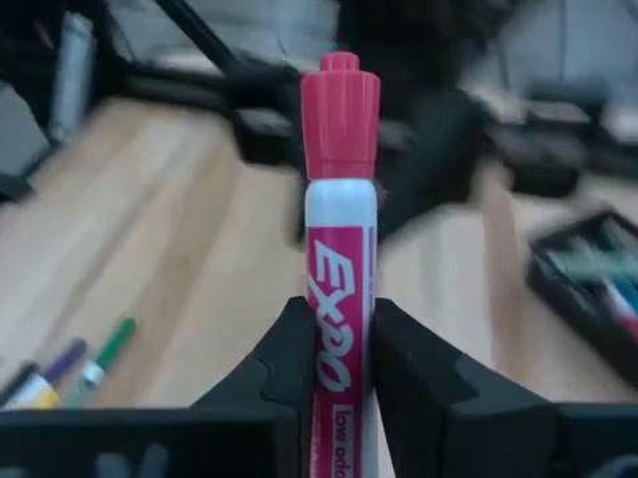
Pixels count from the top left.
Could you tell me whether the pink cap near (341, 127) would fit into a gap 3.7 cm wide? Write 1 for yes and 0 for no.
1
Please, the length of the pink cap near (341, 127)? Use a full sentence.
The physical length of the pink cap near (341, 127) comes to roughly 2.8 cm.
How far does the camera sit from the pink cap near (341, 127)? Use a full sentence.
The distance from the camera to the pink cap near (341, 127) is 9.1 cm.
